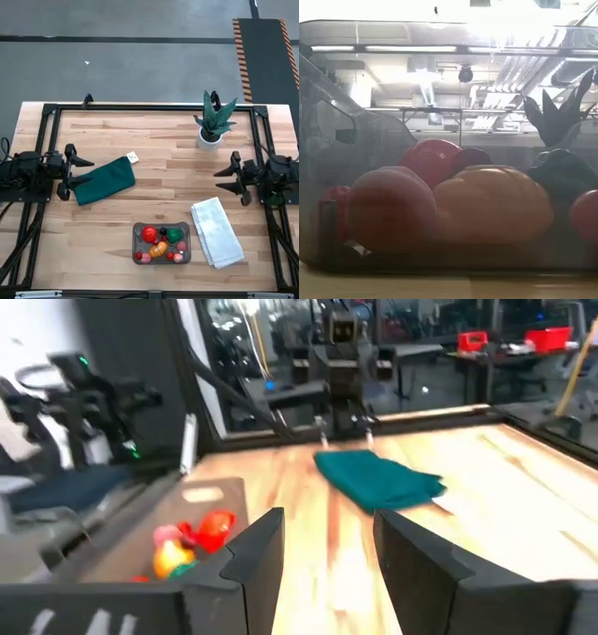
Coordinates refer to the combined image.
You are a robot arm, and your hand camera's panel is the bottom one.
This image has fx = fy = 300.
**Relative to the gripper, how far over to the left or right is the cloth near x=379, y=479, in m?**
From here, 0.113 m to the right.

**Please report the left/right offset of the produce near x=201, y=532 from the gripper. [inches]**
5.5 in to the left, roughly.

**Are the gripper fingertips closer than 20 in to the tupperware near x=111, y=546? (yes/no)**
yes

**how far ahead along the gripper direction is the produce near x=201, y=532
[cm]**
Something like 22.7 cm.

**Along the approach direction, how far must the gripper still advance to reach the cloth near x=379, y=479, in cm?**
Around 37.2 cm to go.

